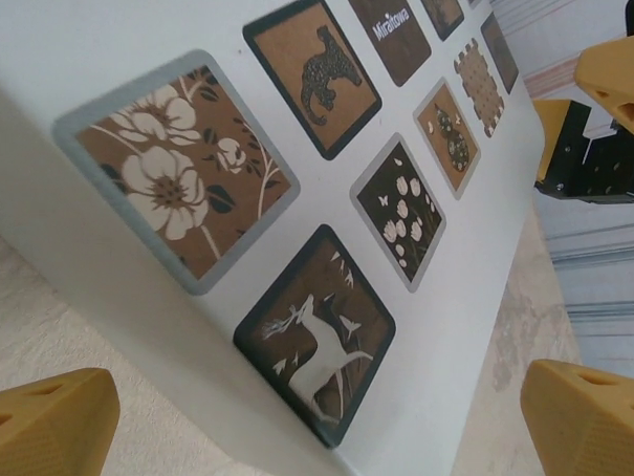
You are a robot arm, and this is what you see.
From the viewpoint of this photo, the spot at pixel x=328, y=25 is 11.8 cm away.
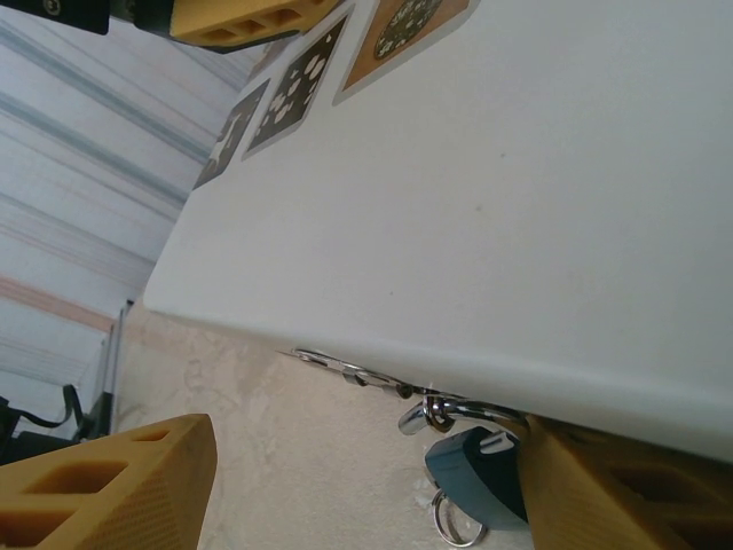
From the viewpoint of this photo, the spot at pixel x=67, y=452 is 7.5 cm away.
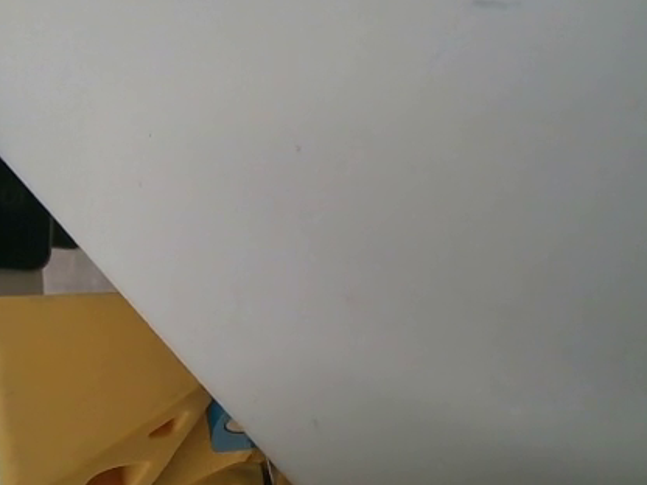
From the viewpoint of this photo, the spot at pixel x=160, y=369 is 9.2 cm away.
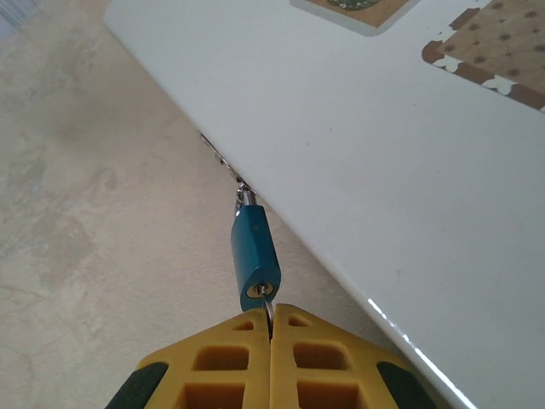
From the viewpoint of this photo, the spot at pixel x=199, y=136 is 22.1 cm away.
